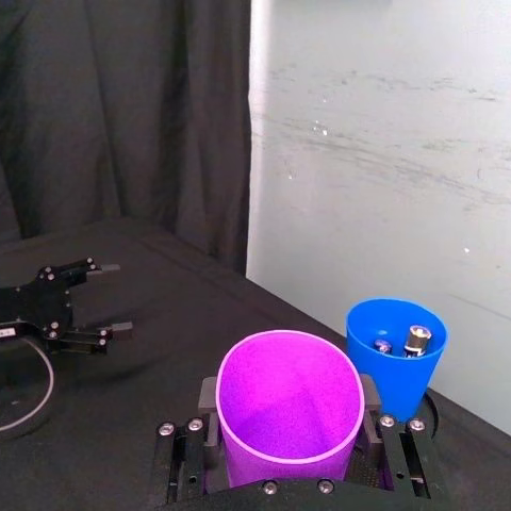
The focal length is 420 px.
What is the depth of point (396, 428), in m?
0.137
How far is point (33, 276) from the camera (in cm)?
66.2
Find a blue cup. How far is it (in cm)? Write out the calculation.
Pixel: (401, 378)
Edge pixels: (347, 335), (432, 373)
Apparent span = √((432 - 347)² + (373 - 335)²) = 93 px
Real span ≈ 5.5 cm
Distance = focal length × real span / apparent span = 420 × 5.5 / 93 = 24.8 cm
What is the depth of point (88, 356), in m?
0.502
